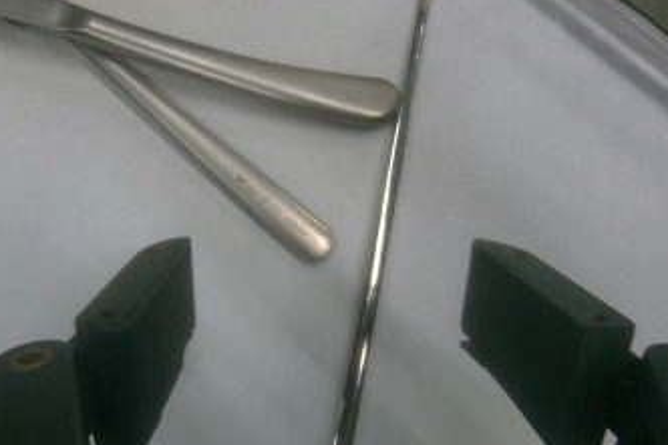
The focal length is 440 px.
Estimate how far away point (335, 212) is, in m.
0.148
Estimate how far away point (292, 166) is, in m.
0.151
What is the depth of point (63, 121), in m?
0.151
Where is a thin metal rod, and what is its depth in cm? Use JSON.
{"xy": [353, 387], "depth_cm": 13.7}
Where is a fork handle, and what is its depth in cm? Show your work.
Pixel: (357, 99)
Opposite edges: (63, 30), (395, 108)
Apparent size = √((395 - 63)² + (108 - 30)²) = 341 px
True size ≈ 11.5 cm
Distance = focal length × true size / apparent size = 440 × 11.5 / 341 = 14.8 cm
